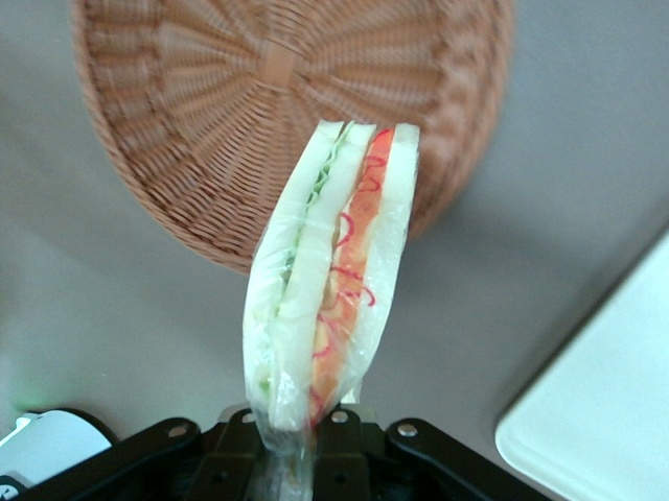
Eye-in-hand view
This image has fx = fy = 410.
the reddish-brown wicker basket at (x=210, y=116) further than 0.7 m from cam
nope
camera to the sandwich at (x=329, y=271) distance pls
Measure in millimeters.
Somewhere near 138 mm.
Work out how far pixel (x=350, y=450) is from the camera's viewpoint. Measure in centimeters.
9.9 cm from the camera.
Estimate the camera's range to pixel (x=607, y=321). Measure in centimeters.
Maybe 28.9 cm.
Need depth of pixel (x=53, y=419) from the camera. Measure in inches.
I'd say 19.5 in.
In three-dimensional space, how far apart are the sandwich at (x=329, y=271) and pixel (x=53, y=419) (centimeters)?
About 53.4 cm apart.
